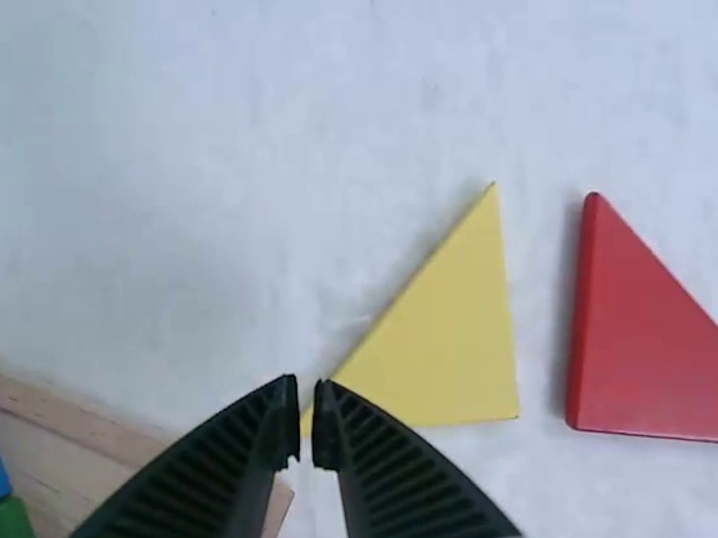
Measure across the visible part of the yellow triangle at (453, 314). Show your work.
Real size ≈ 4.1 cm
Edges: (410, 278), (515, 366)
Apparent size = √((515 - 410)² + (366 - 278)²) = 137 px
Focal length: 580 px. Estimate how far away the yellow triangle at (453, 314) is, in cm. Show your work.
Depth = focal length · real size / apparent size = 580 · 4.1 / 137 = 17.4 cm
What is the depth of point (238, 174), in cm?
19.0
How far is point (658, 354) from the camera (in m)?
0.167
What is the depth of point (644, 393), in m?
0.168
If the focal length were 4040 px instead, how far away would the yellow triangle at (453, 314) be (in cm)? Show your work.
Depth = focal length · real size / apparent size = 4040 · 4.1 / 137 = 120.9 cm
